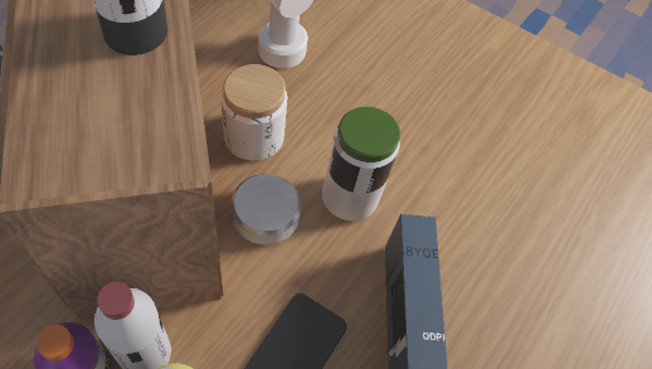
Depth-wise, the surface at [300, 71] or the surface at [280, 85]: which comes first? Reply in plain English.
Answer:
The surface at [280, 85], it seems.
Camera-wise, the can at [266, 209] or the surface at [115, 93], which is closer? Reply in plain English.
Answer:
The closer one is the surface at [115, 93].
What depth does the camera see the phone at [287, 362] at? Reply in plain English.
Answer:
64.8 cm, roughly.
